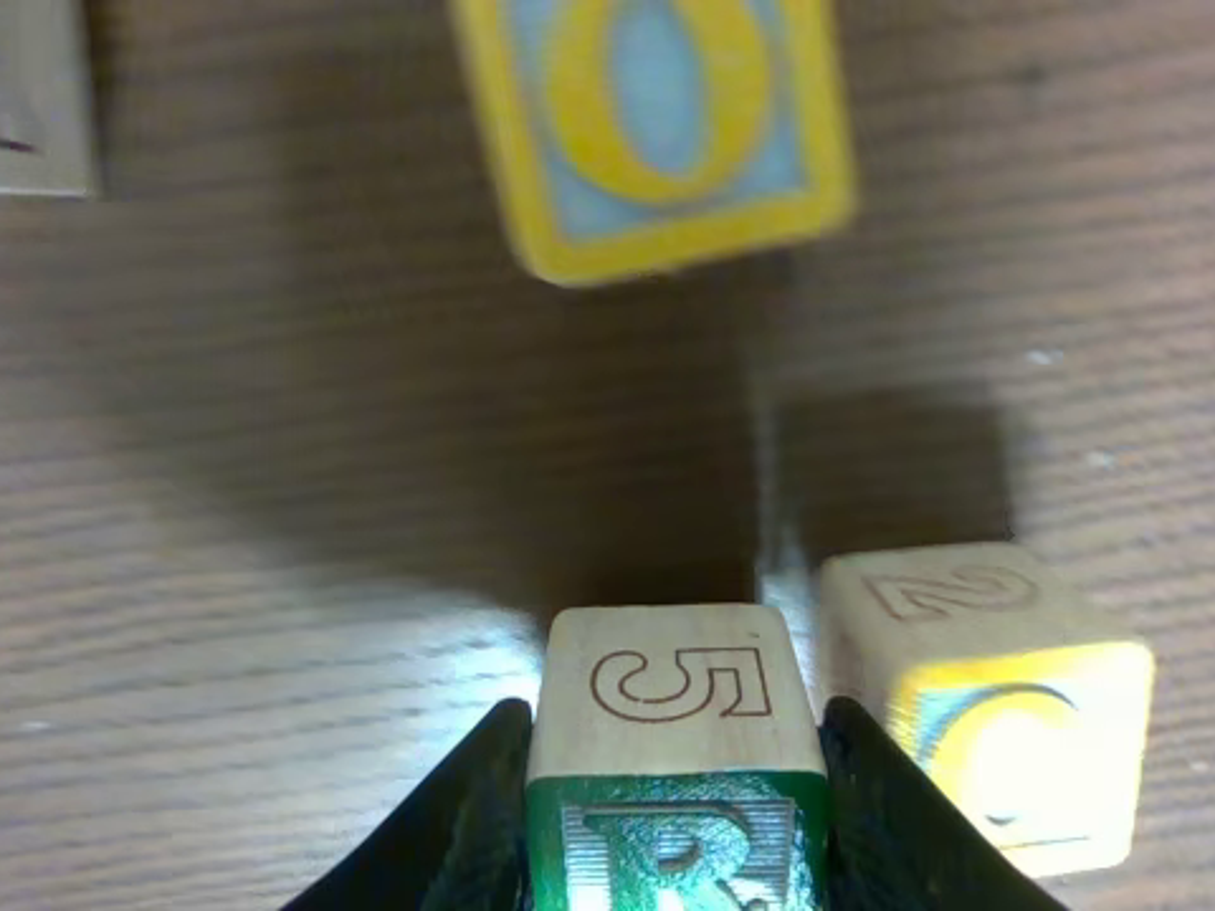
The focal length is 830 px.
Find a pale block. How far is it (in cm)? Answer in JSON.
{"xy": [677, 770], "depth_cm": 7.9}
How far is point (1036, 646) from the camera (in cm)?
9.1
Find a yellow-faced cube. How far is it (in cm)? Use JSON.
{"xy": [1003, 671], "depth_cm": 8.9}
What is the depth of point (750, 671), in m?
0.093
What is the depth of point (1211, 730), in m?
0.131
